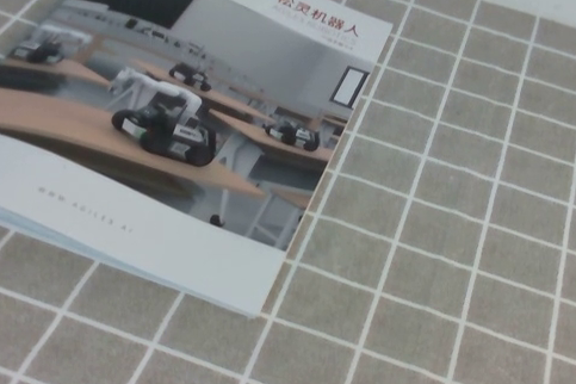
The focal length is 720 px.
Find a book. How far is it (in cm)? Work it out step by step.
Position in the image: (158, 132)
Endpoints: (14, 50), (323, 172)
Apparent size = √((323 − 14)² + (172 − 50)²) = 332 px
Actual size ≈ 20.9 cm
Distance from the camera = focal length × actual size ÷ apparent size = 720 × 20.9 ÷ 332 = 45.3 cm
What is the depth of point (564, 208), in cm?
46.6
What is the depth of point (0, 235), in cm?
38.6
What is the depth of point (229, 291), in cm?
38.5
